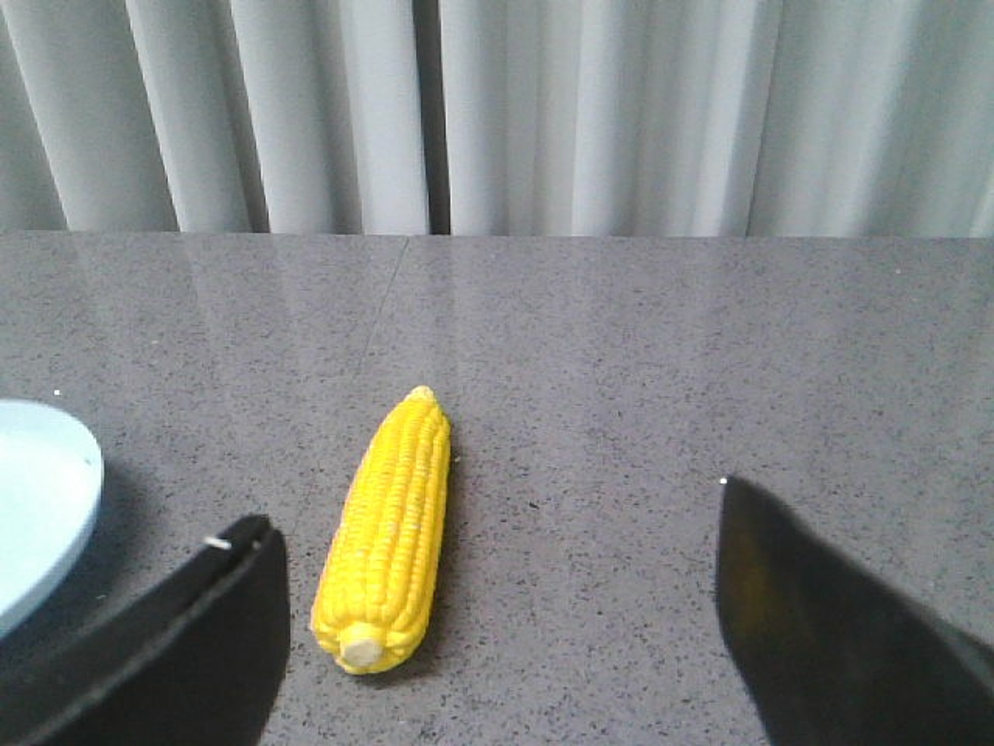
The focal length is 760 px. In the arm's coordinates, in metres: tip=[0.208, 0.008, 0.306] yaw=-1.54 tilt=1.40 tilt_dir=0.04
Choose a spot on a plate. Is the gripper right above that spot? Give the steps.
Plate: pixel (50, 454)
Where the gripper would land: below the picture
Offset right in the picture ≈ -0.261 m
Offset up in the picture ≈ 0.256 m
Picture right, in the arm's axes = (cos(yaw), sin(yaw)) = (cos(-1.54), sin(-1.54)) = (0.031, -1.000)
Picture up, in the arm's axes = (-sin(yaw), cos(yaw)) = (1.000, 0.031)
Move = offset right * picture right + offset up * picture up = -0.261 * (0.031, -1.000) + 0.256 * (1.000, 0.031) = (0.248, 0.269) m
Target = tip + move = (0.208, 0.008) + (0.248, 0.269) = (0.456, 0.277) m
Distance to move = sqrt(0.248^2 + 0.269^2) = 0.366 m
Lined up (within 0.02 m)? 0.366 >= 0.02, so no
